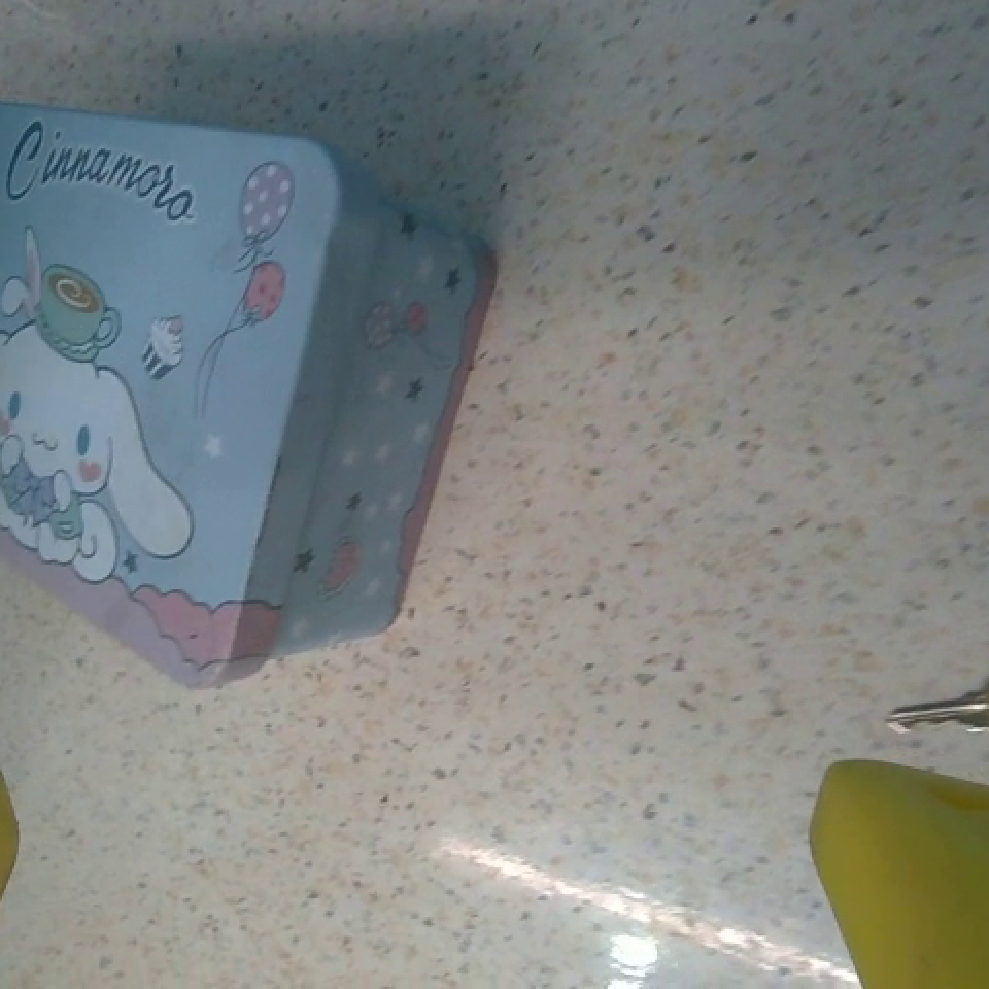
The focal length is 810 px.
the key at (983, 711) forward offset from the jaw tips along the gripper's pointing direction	2.5 inches.
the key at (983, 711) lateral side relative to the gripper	Right.
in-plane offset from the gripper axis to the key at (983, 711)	4.7 inches right and 1.6 inches down.
